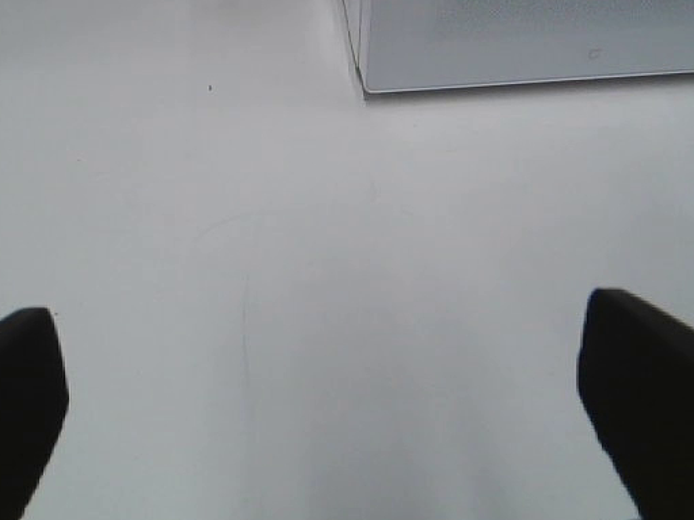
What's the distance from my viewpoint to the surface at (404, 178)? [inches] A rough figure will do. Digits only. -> 19
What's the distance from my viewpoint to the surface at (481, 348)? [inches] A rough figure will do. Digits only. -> 16
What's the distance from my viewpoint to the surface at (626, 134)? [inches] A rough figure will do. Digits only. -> 20
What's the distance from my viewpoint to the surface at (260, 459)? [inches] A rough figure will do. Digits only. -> 14
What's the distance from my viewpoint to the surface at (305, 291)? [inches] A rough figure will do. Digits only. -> 16
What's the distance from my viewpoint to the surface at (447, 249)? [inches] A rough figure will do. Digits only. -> 17
